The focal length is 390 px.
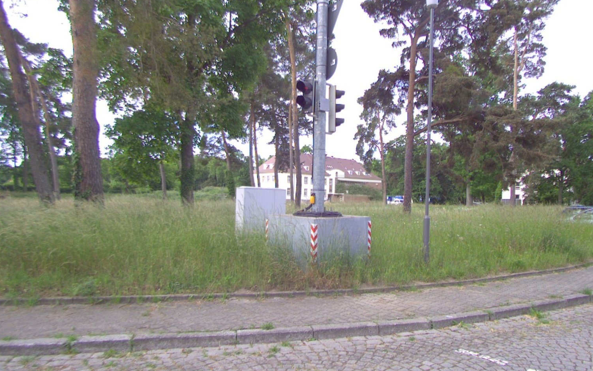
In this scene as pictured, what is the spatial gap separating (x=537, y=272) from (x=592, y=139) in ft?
246

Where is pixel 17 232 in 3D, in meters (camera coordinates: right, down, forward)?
(-4.15, 0.68, 5.95)

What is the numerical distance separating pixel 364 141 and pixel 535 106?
91.1ft

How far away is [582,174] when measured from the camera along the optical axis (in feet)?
205

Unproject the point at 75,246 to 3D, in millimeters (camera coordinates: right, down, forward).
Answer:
(-3285, 882, 5909)

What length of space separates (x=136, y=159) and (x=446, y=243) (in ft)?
50.4

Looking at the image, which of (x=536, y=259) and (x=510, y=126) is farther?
(x=510, y=126)

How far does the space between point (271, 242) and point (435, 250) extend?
332 centimetres

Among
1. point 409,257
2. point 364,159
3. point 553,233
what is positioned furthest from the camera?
point 364,159

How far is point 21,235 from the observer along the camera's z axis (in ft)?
19.6

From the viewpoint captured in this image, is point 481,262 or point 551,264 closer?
point 481,262

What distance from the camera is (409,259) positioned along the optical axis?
23.3 ft

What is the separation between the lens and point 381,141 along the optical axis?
236 ft

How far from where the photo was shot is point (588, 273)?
784cm

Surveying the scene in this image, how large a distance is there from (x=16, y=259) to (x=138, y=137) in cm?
1233

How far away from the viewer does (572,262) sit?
863 cm

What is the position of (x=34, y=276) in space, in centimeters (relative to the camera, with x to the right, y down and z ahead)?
(-368, 124, 559)

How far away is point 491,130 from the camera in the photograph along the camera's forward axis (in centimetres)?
2025

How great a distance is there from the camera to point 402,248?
7.21 m

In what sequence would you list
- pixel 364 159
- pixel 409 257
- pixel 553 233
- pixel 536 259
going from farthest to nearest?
pixel 364 159
pixel 553 233
pixel 536 259
pixel 409 257

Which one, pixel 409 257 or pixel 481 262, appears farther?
pixel 481 262

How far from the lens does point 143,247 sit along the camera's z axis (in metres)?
6.23

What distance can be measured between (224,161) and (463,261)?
189ft
